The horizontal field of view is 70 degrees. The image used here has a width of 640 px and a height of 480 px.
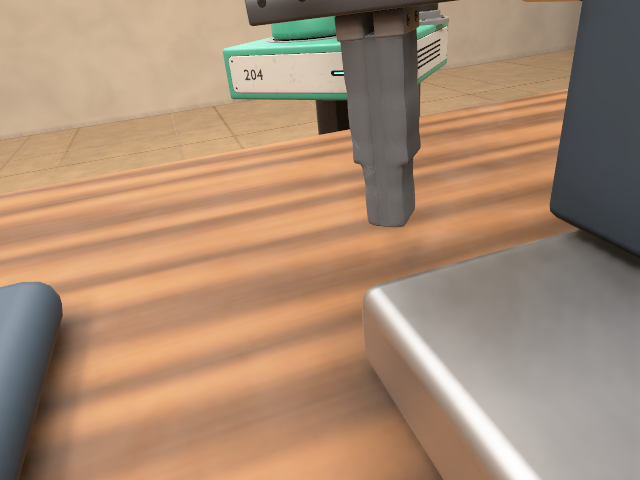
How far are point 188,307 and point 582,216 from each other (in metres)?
0.20

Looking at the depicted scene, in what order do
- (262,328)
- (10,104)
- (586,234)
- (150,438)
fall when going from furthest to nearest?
1. (10,104)
2. (262,328)
3. (586,234)
4. (150,438)

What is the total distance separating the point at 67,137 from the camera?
14.092 feet

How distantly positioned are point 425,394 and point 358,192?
0.24 m

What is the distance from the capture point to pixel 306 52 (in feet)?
2.21

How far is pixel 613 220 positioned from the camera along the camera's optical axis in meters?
0.17

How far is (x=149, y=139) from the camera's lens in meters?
3.95

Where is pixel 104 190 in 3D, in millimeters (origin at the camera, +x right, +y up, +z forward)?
(-200, 46, 426)

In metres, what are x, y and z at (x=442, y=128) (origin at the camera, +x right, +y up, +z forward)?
(0.134, 0.122, 0.502)

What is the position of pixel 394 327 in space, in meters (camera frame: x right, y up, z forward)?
(0.026, -0.031, 0.162)

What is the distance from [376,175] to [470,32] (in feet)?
20.10

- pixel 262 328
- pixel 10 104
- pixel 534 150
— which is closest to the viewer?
pixel 262 328

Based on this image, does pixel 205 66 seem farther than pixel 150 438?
Yes

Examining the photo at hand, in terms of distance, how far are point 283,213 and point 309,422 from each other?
193 millimetres

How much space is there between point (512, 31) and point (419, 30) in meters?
5.95

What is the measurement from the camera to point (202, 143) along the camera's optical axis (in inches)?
145.27

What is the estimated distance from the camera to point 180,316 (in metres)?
0.24

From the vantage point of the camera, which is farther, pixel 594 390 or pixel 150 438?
pixel 150 438

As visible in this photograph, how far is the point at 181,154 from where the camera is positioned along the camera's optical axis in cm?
347.3

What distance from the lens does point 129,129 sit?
4.35m

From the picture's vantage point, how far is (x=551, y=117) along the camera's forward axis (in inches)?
19.72

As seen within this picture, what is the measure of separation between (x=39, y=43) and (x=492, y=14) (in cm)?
492.8

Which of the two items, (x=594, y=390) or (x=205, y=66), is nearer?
(x=594, y=390)
